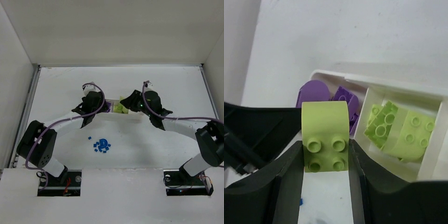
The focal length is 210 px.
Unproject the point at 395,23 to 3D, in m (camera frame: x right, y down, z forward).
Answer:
(0.081, -0.120, 0.282)

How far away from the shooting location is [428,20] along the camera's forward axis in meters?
0.250

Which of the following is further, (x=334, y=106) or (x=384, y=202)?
(x=334, y=106)

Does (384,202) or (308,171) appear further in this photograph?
(308,171)

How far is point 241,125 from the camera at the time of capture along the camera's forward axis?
7.76 inches

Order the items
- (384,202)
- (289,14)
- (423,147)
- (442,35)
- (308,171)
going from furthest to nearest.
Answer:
(289,14), (442,35), (423,147), (308,171), (384,202)

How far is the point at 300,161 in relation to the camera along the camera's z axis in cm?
12.2

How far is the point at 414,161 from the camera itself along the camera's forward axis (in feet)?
0.712

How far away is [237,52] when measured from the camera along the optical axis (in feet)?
2.234

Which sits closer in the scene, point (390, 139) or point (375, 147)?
point (390, 139)

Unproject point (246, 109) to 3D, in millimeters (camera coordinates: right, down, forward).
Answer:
(-87, -3, 198)

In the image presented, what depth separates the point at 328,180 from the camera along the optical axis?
0.324 metres

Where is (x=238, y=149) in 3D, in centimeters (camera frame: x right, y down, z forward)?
(-8.9, 3.4, 18.4)

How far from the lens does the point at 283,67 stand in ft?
1.554

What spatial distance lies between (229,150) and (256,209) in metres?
0.153

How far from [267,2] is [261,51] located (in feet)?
0.499

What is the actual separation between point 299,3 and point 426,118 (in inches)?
16.22

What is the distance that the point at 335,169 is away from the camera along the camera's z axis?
0.144m

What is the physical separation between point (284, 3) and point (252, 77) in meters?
0.216

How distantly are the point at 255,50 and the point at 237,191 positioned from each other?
2.021ft

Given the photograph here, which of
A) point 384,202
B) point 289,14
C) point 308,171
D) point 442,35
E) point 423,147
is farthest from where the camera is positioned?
point 289,14

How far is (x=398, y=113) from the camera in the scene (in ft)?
0.645

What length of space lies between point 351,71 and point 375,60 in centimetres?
4.4
